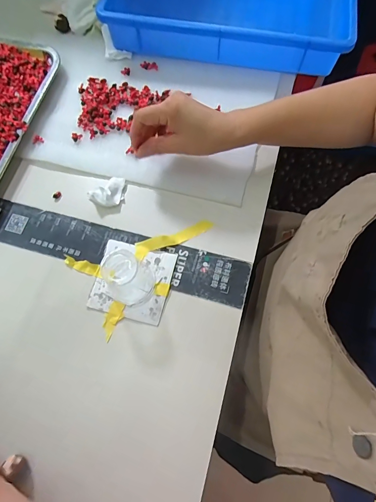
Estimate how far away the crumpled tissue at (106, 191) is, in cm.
41.3
